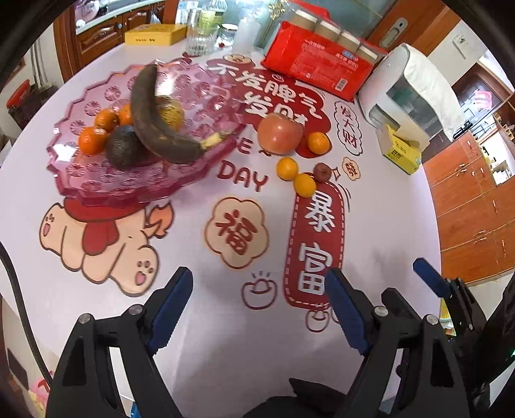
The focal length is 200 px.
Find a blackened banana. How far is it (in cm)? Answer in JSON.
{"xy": [151, 119], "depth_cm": 17.7}
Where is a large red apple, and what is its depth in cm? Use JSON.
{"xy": [280, 135], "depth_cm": 26.7}
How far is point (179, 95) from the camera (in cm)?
26.2
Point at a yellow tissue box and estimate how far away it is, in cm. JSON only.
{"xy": [399, 151], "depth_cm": 39.4}
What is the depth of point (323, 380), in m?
0.202
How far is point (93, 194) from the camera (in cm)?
14.3
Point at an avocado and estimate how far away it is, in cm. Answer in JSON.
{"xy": [124, 148], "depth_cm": 18.0}
